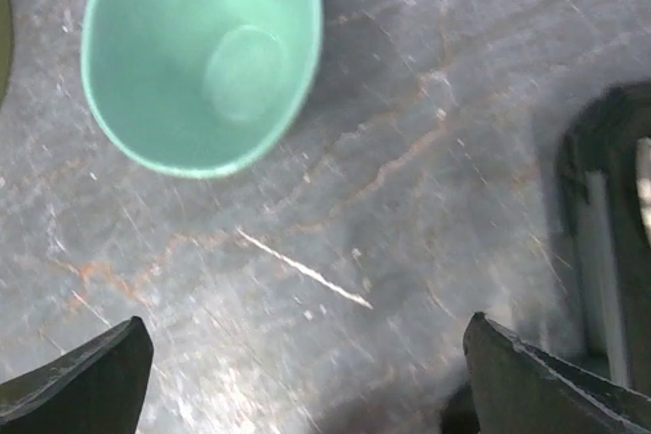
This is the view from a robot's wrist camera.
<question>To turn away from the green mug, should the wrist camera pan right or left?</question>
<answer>Right.</answer>
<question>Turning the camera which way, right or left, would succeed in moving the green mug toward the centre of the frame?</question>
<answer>Left.</answer>
